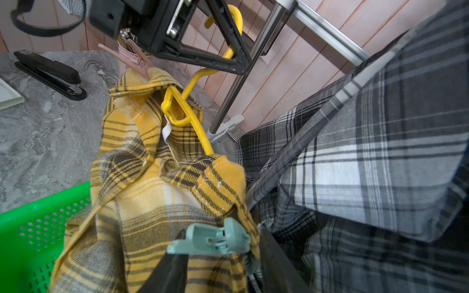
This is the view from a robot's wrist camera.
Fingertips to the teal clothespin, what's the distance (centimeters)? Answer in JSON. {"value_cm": 0.7}
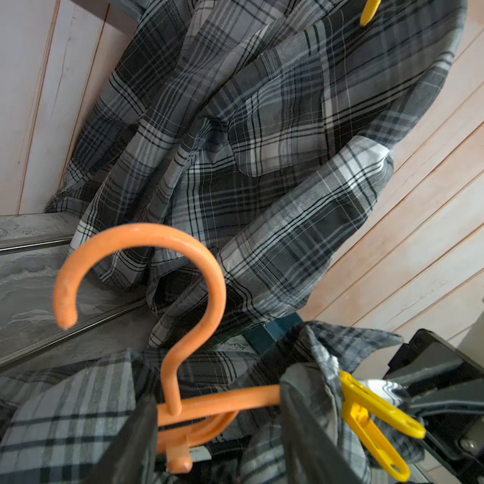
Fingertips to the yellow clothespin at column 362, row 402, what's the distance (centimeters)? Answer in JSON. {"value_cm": 8.8}
